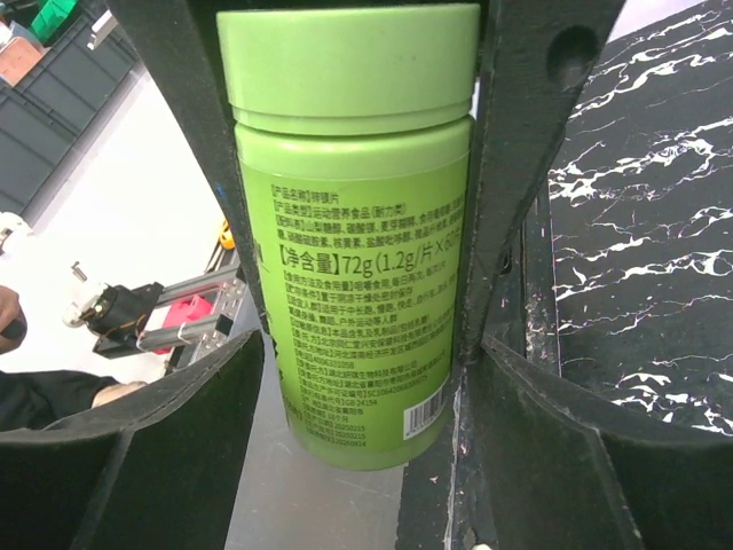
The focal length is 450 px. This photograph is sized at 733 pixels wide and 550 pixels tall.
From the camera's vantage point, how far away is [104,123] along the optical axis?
219.1cm

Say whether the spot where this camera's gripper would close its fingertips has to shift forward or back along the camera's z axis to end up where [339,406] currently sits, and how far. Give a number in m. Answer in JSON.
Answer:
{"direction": "back", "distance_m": 0.040}

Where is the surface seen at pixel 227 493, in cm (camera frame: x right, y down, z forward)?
(-3.5, 5.3, 11.1)

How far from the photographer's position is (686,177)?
17.49 inches

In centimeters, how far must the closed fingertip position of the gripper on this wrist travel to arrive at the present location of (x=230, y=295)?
74.1

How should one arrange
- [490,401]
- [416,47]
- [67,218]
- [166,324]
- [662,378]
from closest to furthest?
[416,47], [490,401], [662,378], [166,324], [67,218]

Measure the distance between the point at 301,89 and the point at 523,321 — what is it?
438 millimetres

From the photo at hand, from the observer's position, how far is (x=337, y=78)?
70mm

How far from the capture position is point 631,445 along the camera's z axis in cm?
5.5

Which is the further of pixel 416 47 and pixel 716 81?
pixel 716 81

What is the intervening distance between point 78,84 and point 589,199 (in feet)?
8.070

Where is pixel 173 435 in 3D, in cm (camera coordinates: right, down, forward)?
(-3.5, 2.8, 8.0)

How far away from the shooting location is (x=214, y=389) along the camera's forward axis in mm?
101

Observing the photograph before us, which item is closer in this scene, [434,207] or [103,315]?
[434,207]

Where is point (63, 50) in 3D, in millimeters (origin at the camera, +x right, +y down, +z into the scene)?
(-1445, -1088, 2114)

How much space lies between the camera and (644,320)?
0.395 metres

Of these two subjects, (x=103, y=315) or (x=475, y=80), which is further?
(x=103, y=315)

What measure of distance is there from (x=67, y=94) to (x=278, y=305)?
2.555 m

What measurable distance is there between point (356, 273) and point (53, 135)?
243.3 cm

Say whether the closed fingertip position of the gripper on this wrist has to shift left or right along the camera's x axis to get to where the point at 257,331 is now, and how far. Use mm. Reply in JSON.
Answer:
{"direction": "left", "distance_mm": 34}

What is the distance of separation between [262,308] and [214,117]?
2.05 inches

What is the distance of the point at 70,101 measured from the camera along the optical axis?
207.6 centimetres

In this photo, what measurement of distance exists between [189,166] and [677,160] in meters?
2.539

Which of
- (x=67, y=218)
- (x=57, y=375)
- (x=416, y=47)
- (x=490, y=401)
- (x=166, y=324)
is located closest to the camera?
(x=416, y=47)

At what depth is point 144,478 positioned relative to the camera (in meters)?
0.070

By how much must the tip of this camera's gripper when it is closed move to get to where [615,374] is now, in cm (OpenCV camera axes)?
(21.7, 6.2, 23.6)

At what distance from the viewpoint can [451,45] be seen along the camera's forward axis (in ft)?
0.238
